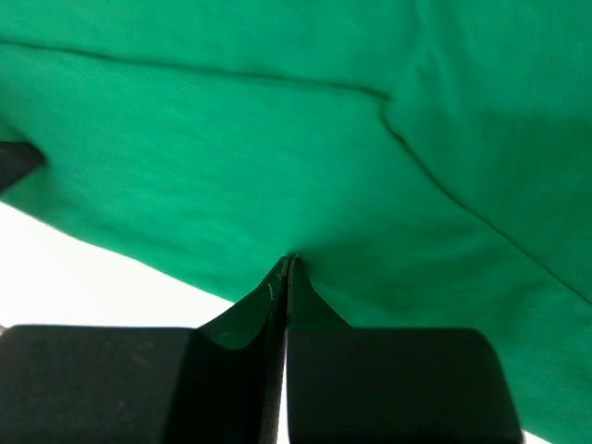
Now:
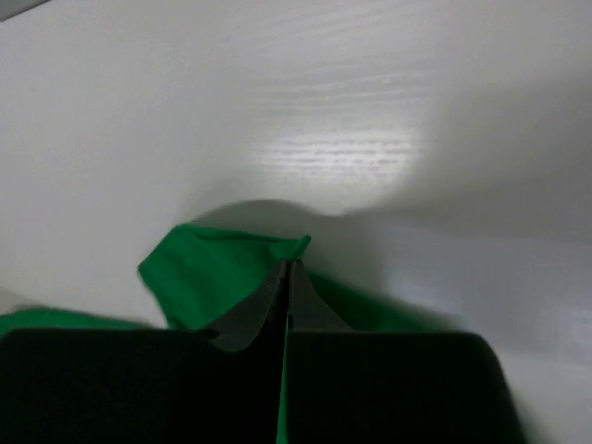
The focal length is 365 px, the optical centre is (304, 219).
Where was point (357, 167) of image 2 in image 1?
out of view
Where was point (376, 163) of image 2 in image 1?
out of view
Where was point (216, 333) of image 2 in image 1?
on the gripper
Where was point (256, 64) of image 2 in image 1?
out of view
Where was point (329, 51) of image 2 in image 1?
out of view
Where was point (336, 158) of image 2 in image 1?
out of view
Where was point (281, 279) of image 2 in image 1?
on the gripper
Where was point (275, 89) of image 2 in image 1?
out of view
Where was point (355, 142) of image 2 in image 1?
out of view
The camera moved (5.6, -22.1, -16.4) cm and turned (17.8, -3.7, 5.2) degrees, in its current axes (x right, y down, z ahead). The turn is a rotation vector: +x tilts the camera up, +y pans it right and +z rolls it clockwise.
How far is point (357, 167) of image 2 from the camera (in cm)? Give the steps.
Match in image 1: out of view, so can't triangulate
Depth ≈ 15.3 cm
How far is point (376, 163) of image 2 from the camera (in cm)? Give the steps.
Match in image 1: out of view, so can't triangulate
Depth ≈ 14.9 cm
